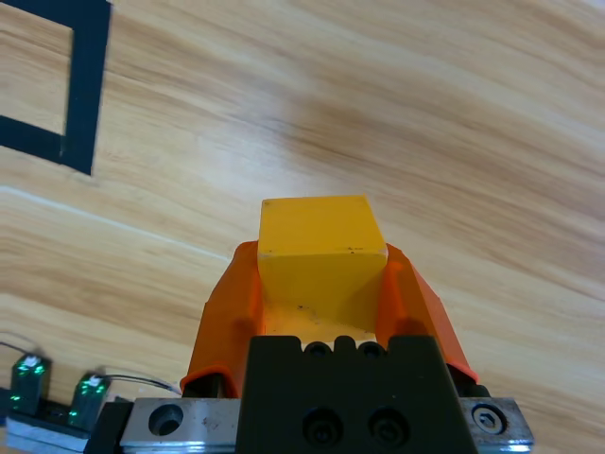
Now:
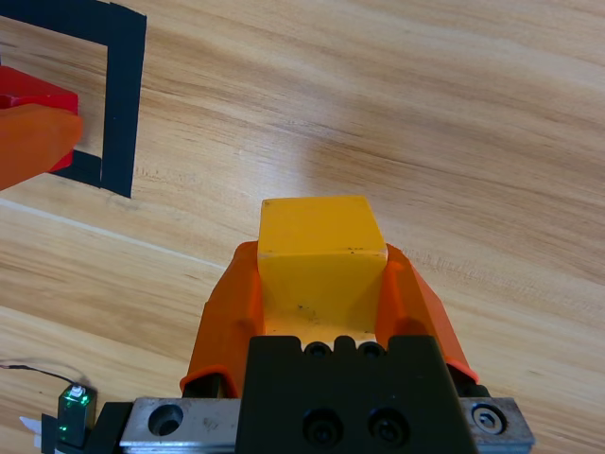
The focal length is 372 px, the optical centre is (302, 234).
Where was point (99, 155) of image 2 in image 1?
[59, 132]
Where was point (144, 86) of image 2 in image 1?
[107, 70]
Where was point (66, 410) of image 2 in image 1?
[19, 380]
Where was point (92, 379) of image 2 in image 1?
[46, 349]
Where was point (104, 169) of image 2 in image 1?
[65, 147]
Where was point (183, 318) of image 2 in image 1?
[142, 290]
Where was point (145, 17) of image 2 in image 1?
[110, 4]
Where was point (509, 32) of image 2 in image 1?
[437, 51]
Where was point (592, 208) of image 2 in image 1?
[497, 202]
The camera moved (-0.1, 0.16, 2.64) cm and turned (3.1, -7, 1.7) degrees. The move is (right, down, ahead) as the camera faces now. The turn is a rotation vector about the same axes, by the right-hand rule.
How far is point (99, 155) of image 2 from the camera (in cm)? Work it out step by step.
In image 1: (59, 132)
Lens distortion: small
Without the rotation = (59, 132) rotated by (-3.1, 7, -1.7) degrees = (119, 165)
Shift in x = 119 − 99 = 20 px
Pixels from centre = 119 − 302 = -183 px
Depth = (focal length × move right − pixels from centre × move ahead) ÷ shift = (372 × (-0.1) − (-183) × 2.64) ÷ 20 = (-37.2 − (-483.12)) ÷ 20 = 445.92 ÷ 20 = 22.3 cm
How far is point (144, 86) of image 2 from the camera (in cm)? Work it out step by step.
In image 1: (107, 70)
Lens distortion: small
Without the rotation = (107, 70) rotated by (-3.1, 7, -1.7) degrees = (161, 106)
Shift in y = 106 − 86 = 20 px
Pixels from centre = 106 − 234 = -128 px
Depth = (focal length × move down − pixels from centre × move ahead) ÷ shift = (372 × 0.16 − (-128) × 2.64) ÷ 20 = (59.52 − (-337.92)) ÷ 20 = 397.44 ÷ 20 = 19.9 cm
